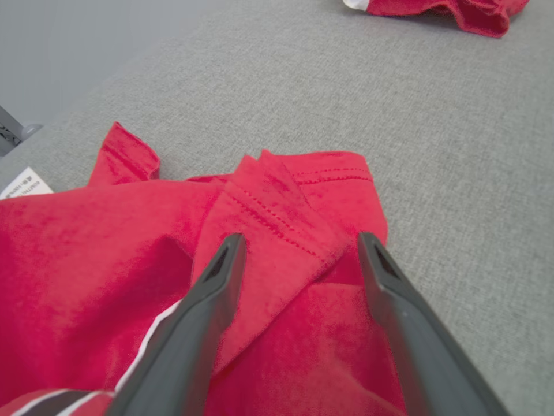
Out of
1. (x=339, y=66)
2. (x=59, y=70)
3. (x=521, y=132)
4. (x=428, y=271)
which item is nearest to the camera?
(x=428, y=271)

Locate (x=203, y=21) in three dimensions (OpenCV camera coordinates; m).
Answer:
(-0.079, -0.200, 0.308)

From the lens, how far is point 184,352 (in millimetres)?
65

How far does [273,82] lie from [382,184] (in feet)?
0.39

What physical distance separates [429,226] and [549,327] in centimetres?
6.6

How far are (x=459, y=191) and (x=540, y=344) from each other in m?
0.08

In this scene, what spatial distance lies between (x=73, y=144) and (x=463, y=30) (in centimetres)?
33.1

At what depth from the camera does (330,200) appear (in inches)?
4.94

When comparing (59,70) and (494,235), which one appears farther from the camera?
(59,70)

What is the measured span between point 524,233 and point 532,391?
0.235ft

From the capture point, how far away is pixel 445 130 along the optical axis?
170mm

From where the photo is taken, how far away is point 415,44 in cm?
22.8

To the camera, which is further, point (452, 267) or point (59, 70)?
point (59, 70)

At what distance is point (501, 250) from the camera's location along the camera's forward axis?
128mm

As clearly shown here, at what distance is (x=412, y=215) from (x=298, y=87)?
0.12 metres

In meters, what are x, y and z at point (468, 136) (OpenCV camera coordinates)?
(0.119, -0.045, 0.167)

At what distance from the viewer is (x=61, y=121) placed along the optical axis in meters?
0.23

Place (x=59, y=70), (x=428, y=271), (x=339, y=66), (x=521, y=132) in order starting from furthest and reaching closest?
(x=59, y=70) > (x=339, y=66) > (x=521, y=132) > (x=428, y=271)

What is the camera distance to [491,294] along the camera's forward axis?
118 millimetres

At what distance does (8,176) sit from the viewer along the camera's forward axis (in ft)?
0.67

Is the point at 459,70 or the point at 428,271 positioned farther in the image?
the point at 459,70

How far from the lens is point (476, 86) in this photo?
0.629ft

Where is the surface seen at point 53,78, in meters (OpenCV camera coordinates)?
(-0.304, -0.176, 0.407)
